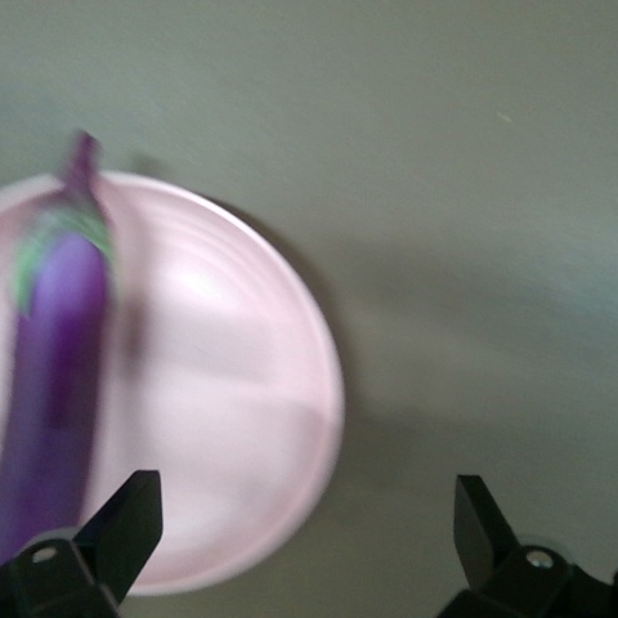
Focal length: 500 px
Question: If you had to nudge the purple eggplant seen at (52, 374) out of the gripper's reach, which direction, left or right, in the camera frame would you nudge it?
Answer: Left

Question: Seen from the wrist camera, if the purple eggplant seen at (52, 374) were carried over to a box held by the gripper, which way would the purple eggplant seen at (52, 374) move, right or left?
Answer: Right

